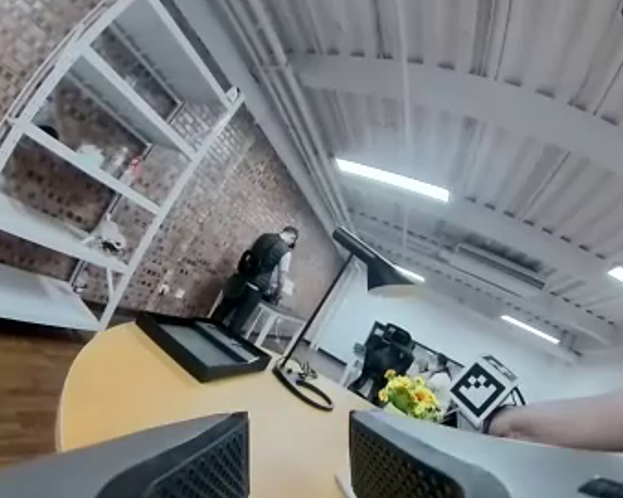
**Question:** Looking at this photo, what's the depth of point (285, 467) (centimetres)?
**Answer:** roughly 33.8 centimetres

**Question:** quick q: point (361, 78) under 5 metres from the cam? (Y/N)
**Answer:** Y

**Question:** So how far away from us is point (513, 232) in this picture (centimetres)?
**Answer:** roughly 292.8 centimetres

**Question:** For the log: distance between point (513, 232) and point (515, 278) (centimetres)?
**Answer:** roughly 90.9 centimetres

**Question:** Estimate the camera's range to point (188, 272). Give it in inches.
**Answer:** roughly 111.4 inches

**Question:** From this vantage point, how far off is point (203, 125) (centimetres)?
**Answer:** roughly 235.6 centimetres

